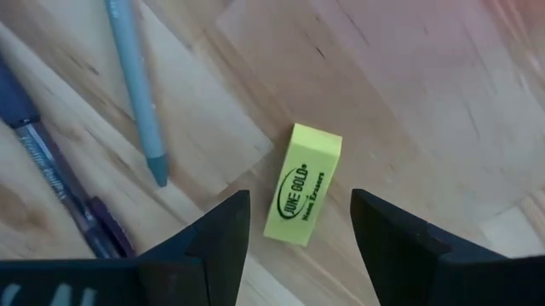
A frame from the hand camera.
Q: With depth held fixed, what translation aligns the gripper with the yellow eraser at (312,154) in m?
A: Right: 0.003 metres, up: 0.018 metres.
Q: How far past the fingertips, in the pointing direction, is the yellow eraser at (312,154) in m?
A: 0.005 metres.
